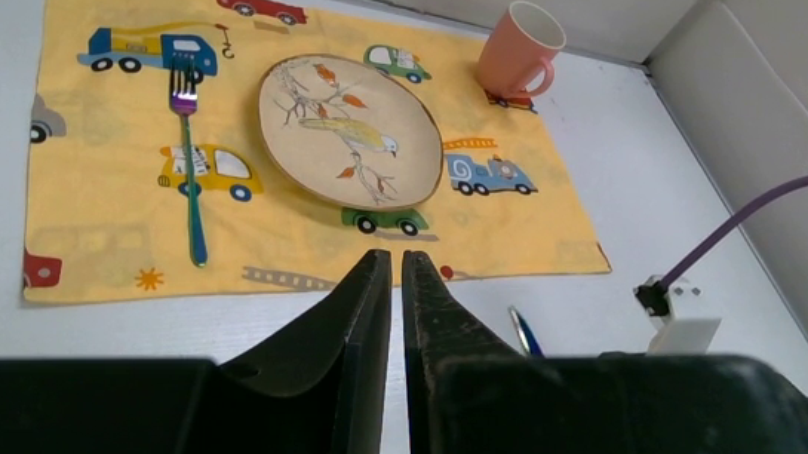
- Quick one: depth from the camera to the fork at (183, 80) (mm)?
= 538
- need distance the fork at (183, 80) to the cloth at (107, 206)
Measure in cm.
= 15.3
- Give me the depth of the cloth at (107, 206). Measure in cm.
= 44.0
